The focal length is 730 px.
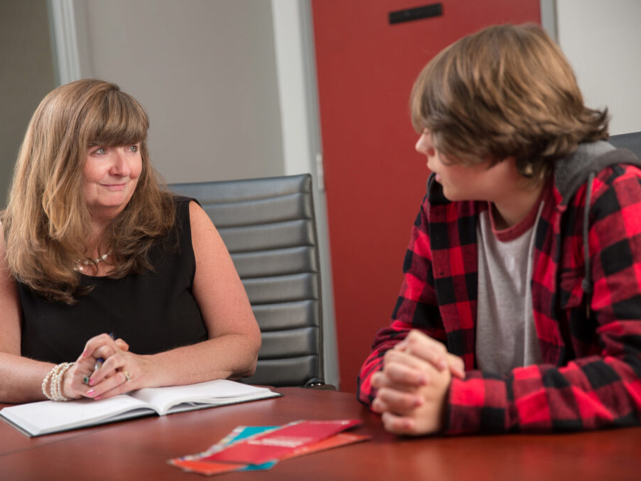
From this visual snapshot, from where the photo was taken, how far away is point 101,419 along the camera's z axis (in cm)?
114

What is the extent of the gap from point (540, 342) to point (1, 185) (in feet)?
7.19

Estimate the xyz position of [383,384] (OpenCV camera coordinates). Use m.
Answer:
(0.08, 0.19, 0.96)

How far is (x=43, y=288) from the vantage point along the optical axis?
1552mm

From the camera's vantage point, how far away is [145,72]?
3041 mm

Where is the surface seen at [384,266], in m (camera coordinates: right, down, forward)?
(0.30, 0.12, 3.41)

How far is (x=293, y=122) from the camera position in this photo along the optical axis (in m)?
3.64

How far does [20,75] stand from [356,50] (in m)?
1.49

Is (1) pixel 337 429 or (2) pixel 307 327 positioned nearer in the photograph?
(1) pixel 337 429

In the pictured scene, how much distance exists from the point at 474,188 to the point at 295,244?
97 cm

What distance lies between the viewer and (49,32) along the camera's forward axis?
8.98 feet

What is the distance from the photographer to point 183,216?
5.68ft

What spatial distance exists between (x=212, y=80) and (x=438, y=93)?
2484 millimetres

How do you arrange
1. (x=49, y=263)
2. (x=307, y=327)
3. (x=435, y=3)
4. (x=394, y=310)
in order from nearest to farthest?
(x=394, y=310)
(x=49, y=263)
(x=307, y=327)
(x=435, y=3)

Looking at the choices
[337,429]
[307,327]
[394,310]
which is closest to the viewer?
[337,429]

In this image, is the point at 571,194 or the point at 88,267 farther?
the point at 88,267

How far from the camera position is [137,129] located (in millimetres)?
1611

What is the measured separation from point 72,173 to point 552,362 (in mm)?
1069

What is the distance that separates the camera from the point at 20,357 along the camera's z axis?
1.44m

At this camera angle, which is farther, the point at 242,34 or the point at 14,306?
the point at 242,34

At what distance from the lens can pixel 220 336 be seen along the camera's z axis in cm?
158

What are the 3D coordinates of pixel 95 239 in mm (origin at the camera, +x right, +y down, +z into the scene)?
(-521, -2, 1673)

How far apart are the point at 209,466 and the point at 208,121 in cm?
263
